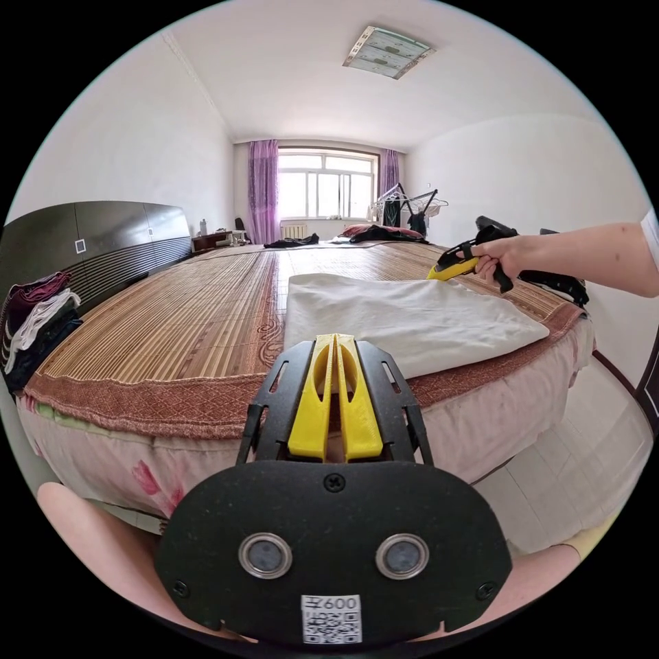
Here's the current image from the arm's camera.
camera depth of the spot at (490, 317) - 36 cm
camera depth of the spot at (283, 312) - 43 cm
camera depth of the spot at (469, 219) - 284 cm
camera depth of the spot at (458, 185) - 281 cm
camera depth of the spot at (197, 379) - 23 cm
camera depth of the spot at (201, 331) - 35 cm
